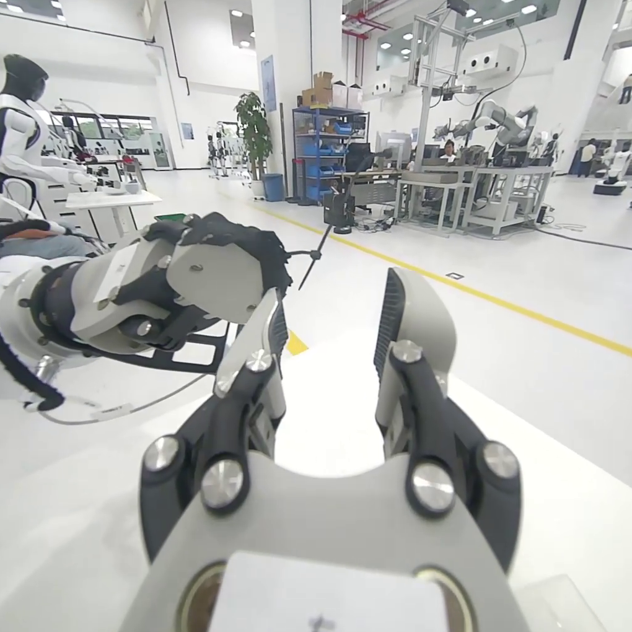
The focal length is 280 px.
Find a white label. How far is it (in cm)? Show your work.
Pixel: (331, 596)
Edges: (218, 594), (443, 594)
Apparent span = 443 − 218 = 225 px
Actual span ≈ 3.5 cm
Distance from the camera = focal length × actual span / apparent span = 280 × 3.5 / 225 = 4.4 cm
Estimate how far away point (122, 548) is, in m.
0.250
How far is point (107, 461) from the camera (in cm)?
32.0
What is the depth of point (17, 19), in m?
4.160
